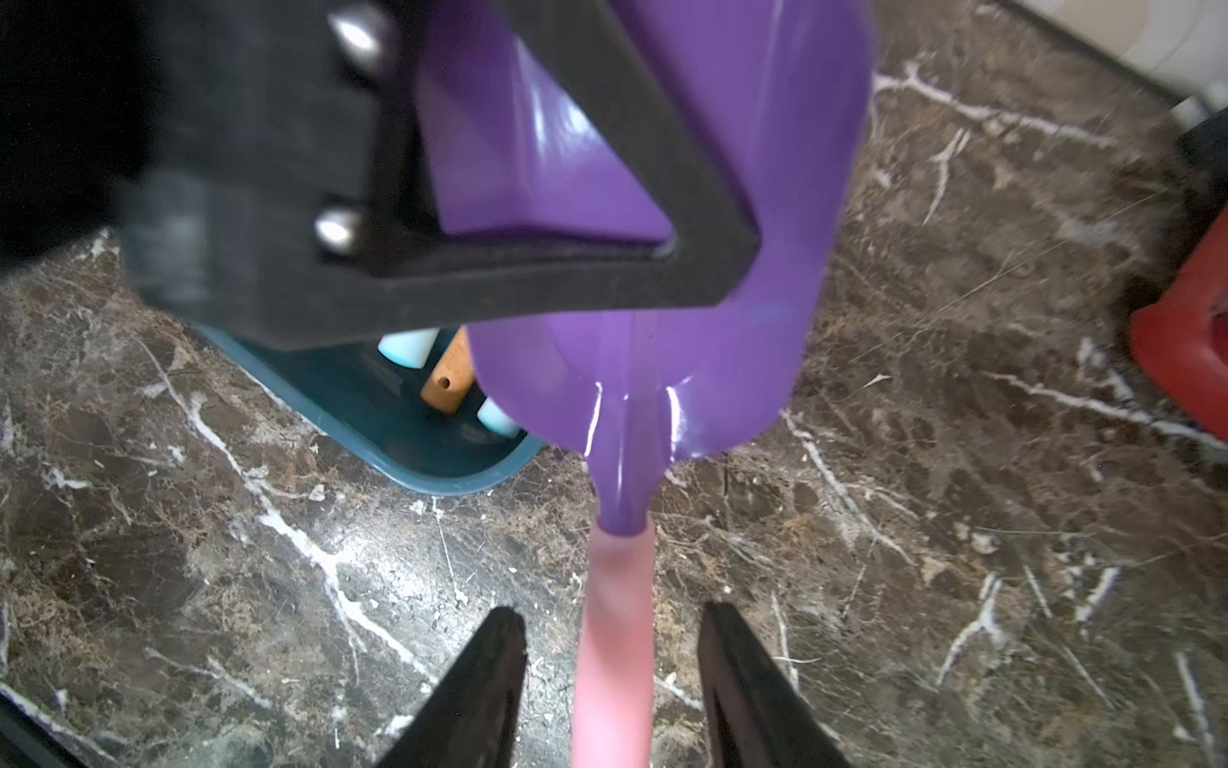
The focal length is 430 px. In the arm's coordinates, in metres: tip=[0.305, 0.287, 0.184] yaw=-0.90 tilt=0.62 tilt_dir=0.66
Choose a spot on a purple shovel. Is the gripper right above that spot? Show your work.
Purple shovel: pixel (641, 388)
Going straight down, the gripper lands at: (614, 620)
Error right in the image ≈ 0.006 m
Error up in the image ≈ 0.049 m
Image right, in the arm's axes = (cos(yaw), sin(yaw)) = (cos(-0.90), sin(-0.90)) = (0.622, -0.783)
Image up, in the arm's axes = (-sin(yaw), cos(yaw)) = (0.783, 0.622)
Move = error right × image right + error up × image up = 0.006 × (0.622, -0.783) + 0.049 × (0.783, 0.622) = (0.042, 0.026) m
New position = tip + move = (0.305, 0.287) + (0.042, 0.026) = (0.347, 0.313) m
Length of the move = √(0.042² + 0.026²) = 0.049 m
Lined up (within 0.02 m)? 0.049 ≥ 0.02, so no
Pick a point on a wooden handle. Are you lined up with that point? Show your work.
Wooden handle: pixel (449, 382)
Going straight down, the gripper lands at: (614, 620)
Error right in the image ≈ -0.094 m
Error up in the image ≈ 0.072 m
Image right, in the arm's axes = (cos(yaw), sin(yaw)) = (cos(-0.90), sin(-0.90)) = (0.622, -0.783)
Image up, in the arm's axes = (-sin(yaw), cos(yaw)) = (0.783, 0.622)
Move = error right × image right + error up × image up = -0.094 × (0.622, -0.783) + 0.072 × (0.783, 0.622) = (-0.002, 0.118) m
New position = tip + move = (0.305, 0.287) + (-0.002, 0.118) = (0.303, 0.405) m
Length of the move = √((-0.002)² + 0.118²) = 0.118 m
Lined up (within 0.02 m)? 0.118 ≥ 0.02, so no
